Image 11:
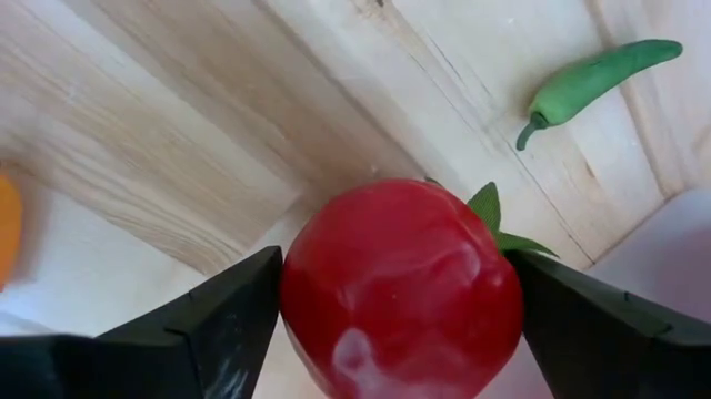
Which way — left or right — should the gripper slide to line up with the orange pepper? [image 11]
left
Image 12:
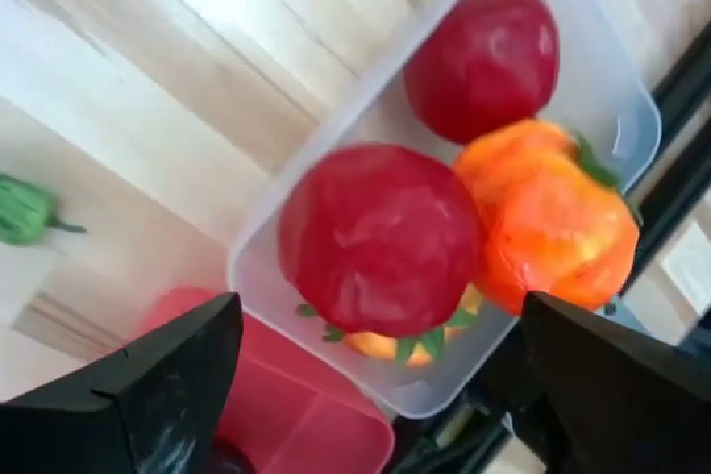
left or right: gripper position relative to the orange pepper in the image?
left
